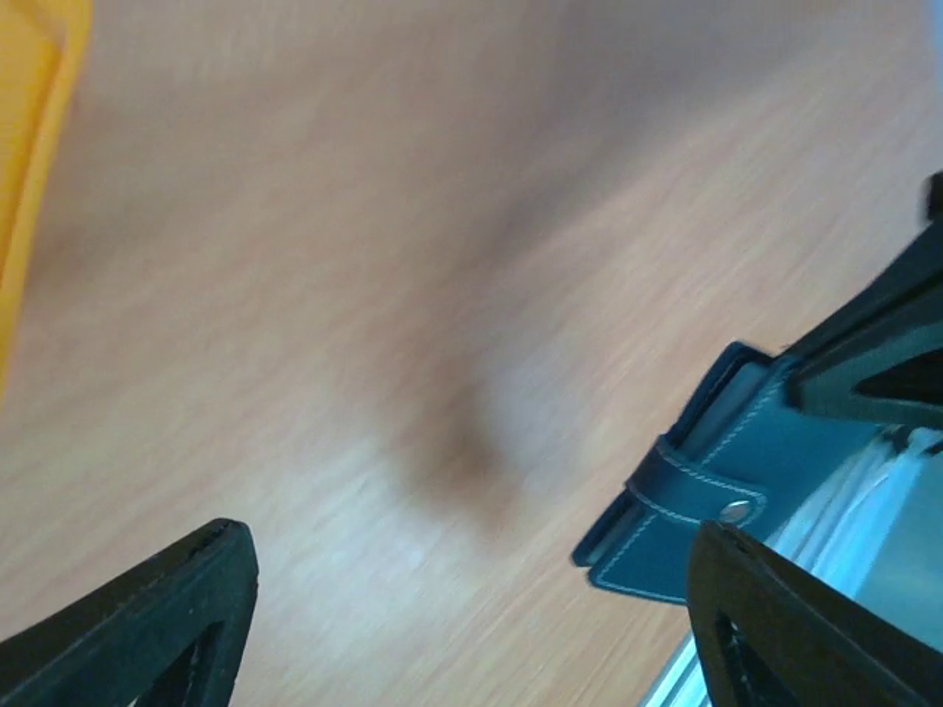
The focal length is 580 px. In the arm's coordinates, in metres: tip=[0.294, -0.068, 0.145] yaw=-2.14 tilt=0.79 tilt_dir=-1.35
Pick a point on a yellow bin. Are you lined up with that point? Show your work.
Yellow bin: at (44, 33)
Where the gripper would land if lowered vertically: (253, 465)
Gap right in the picture ≈ -0.069 m
Gap up in the picture ≈ 0.134 m
Picture right, in the arm's axes = (cos(yaw), sin(yaw)) = (cos(-2.14), sin(-2.14)) = (-0.539, -0.842)
Picture up, in the arm's axes = (-sin(yaw), cos(yaw)) = (0.842, -0.539)
Move = gap right × picture right + gap up × picture up = -0.069 × (-0.539, -0.842) + 0.134 × (0.842, -0.539) = (0.150, -0.014) m
Goal = tip + move = (0.294, -0.068) + (0.150, -0.014) = (0.444, -0.082) m
Length of the move = √(0.150² + (-0.014)²) = 0.151 m
Lined up (within 0.02 m)? 0.151 ≥ 0.02, so no
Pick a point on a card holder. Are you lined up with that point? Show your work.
Card holder: at (741, 460)
Where the gripper would land if lowered vertically: (253, 465)
Gap right in the picture ≈ 0.122 m
Gap up in the picture ≈ 0.007 m
Picture right, in the arm's axes = (cos(yaw), sin(yaw)) = (cos(-2.14), sin(-2.14)) = (-0.539, -0.842)
Picture up, in the arm's axes = (-sin(yaw), cos(yaw)) = (0.842, -0.539)
Move = gap right × picture right + gap up × picture up = 0.122 × (-0.539, -0.842) + 0.007 × (0.842, -0.539) = (-0.060, -0.106) m
Goal = tip + move = (0.294, -0.068) + (-0.060, -0.106) = (0.234, -0.174) m
Length of the move = √((-0.060)² + (-0.106)²) = 0.122 m
Lined up (within 0.02 m)? 0.122 ≥ 0.02, so no
